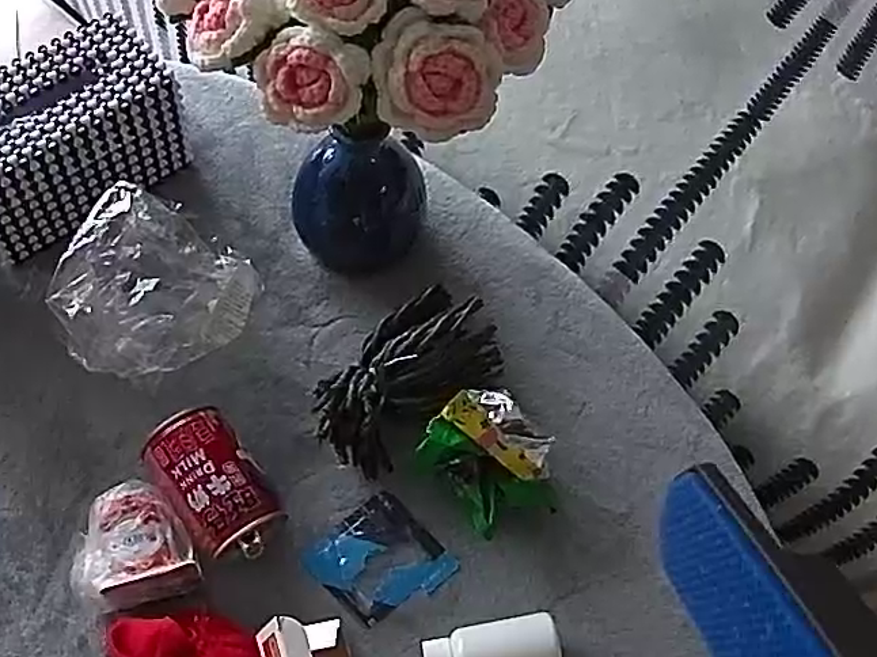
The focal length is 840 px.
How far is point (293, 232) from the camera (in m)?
0.678
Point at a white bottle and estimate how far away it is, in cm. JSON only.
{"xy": [493, 654], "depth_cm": 45.8}
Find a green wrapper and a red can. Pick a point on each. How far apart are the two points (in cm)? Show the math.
Green wrapper: pixel (481, 470), depth ≈ 53.3 cm
Red can: pixel (212, 485), depth ≈ 50.4 cm
Offset across the image ≈ 17.4 cm
Depth offset = 53.3 - 50.4 = 2.9 cm
Straight-line distance = √(offset across the image² + depth offset²) = √(17.4² + 2.9²) = 17.6 cm
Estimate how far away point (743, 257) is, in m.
0.649
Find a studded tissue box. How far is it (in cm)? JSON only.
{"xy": [63, 136], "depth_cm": 60.9}
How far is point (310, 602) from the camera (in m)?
0.516
